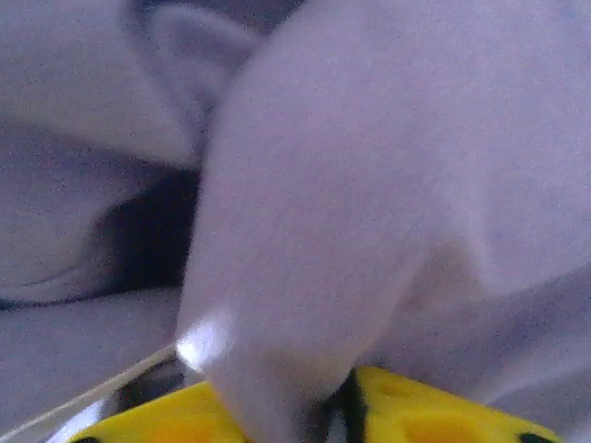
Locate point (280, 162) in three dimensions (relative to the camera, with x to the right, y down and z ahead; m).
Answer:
(-0.002, -0.009, 0.070)

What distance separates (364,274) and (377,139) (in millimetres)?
22

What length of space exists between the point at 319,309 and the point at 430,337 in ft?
0.10

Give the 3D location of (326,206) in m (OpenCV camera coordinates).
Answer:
(0.005, -0.002, 0.071)

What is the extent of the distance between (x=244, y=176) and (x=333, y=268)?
0.81 inches

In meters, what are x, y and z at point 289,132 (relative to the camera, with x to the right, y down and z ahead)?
(-0.001, -0.014, 0.070)

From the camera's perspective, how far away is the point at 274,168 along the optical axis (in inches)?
2.75

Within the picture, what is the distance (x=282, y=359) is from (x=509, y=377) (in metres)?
0.06

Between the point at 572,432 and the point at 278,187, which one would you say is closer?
the point at 278,187

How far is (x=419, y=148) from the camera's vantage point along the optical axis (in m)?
0.07

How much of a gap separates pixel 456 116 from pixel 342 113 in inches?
0.75

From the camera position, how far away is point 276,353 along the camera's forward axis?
2.80 inches

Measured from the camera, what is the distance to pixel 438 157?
72 mm

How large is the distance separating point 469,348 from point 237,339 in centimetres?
5.4

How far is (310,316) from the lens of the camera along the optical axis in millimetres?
72

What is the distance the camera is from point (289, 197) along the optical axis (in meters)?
0.07

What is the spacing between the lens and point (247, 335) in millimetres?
70

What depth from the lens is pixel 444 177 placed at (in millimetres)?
72

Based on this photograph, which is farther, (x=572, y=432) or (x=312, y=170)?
(x=572, y=432)

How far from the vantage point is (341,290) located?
72 mm
